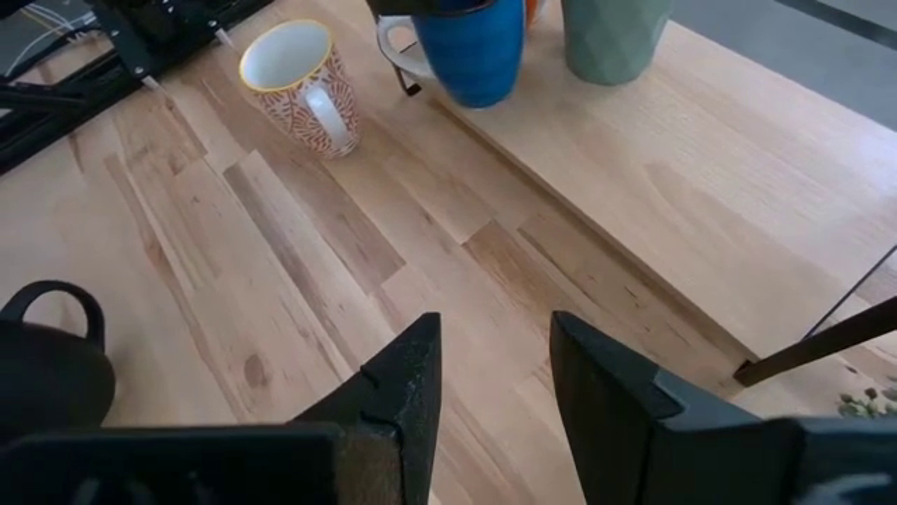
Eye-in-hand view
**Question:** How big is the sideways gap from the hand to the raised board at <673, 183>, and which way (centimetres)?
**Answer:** Right: 14.4 cm

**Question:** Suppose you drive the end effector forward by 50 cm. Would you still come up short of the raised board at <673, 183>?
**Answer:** No

